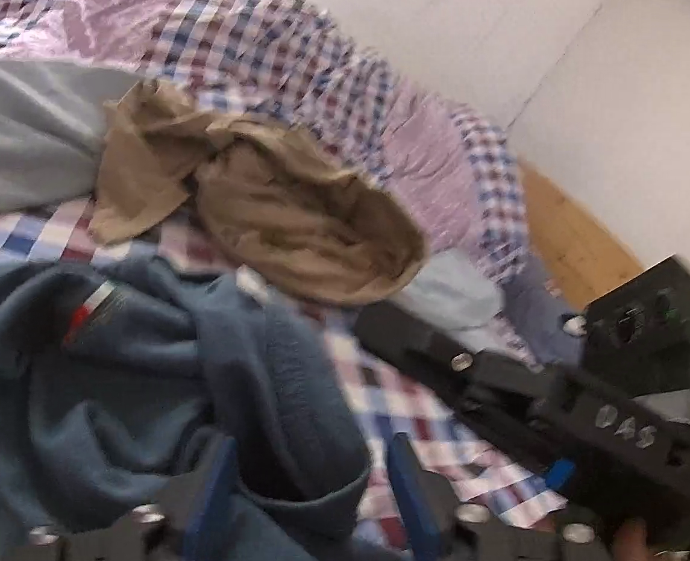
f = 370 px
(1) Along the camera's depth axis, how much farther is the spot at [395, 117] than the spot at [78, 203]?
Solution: Around 59.9 cm
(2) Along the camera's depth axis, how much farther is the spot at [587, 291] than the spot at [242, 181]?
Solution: Around 68.0 cm
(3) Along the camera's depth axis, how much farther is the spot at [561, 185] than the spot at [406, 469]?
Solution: Around 111.2 cm
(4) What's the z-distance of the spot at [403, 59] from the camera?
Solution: Around 115.1 cm
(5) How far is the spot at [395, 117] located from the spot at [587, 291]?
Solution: Around 76.4 cm
